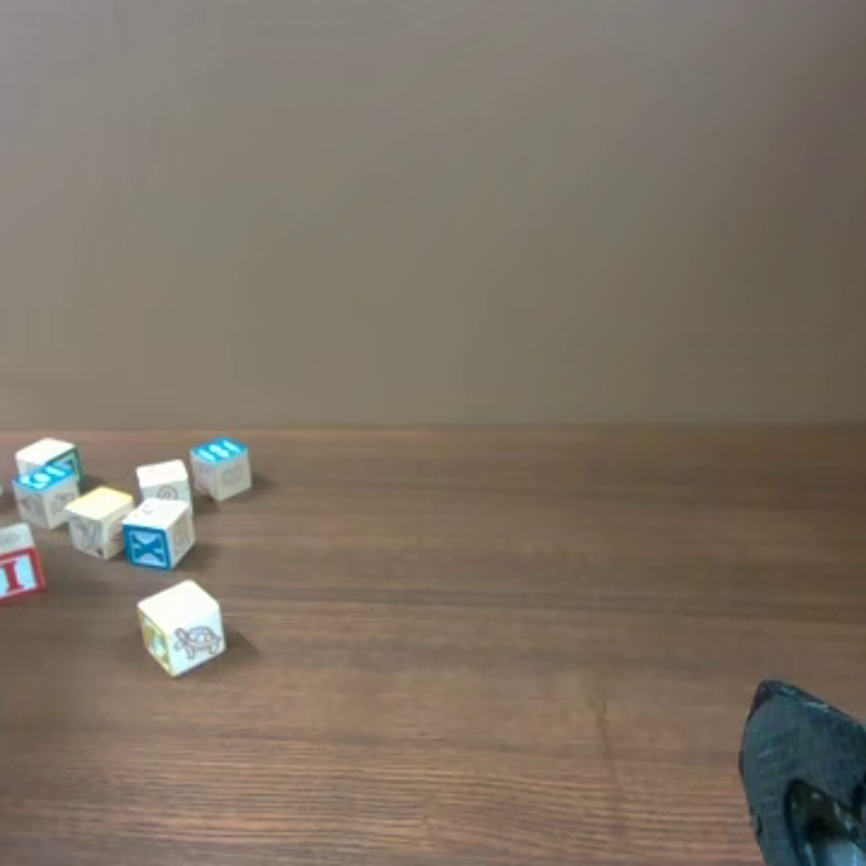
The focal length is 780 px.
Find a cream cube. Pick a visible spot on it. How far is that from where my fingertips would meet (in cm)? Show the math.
Where the fingertips would meet: pixel (365, 717), depth ≈ 9.5 cm
Cream cube: pixel (99, 513), depth ≈ 46.7 cm
Ahead = object depth - fingertip depth = 46.7 - 9.5 = 37.2 cm
Right of the fingertips ≈ -16.0 cm
Down from the fingertips ≈ 1.5 cm
Straight-line distance = √(ahead² + right² + down²) = √(37.2² + (-16.0)² + 1.5²) = 40.5 cm
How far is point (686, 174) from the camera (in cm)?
55.5
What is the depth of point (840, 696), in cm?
34.8
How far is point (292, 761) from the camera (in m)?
0.327
